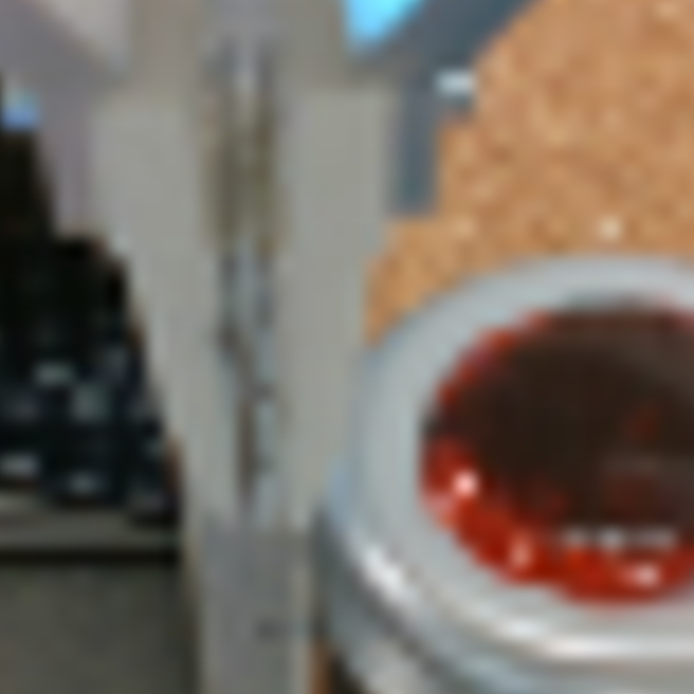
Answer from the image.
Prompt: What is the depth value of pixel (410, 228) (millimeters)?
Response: 296 mm

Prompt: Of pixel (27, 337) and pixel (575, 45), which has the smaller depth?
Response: pixel (575, 45)

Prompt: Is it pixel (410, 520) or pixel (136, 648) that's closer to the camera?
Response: pixel (410, 520)

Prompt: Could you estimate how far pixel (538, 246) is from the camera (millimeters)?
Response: 293 mm

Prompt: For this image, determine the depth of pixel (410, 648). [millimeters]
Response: 205 mm

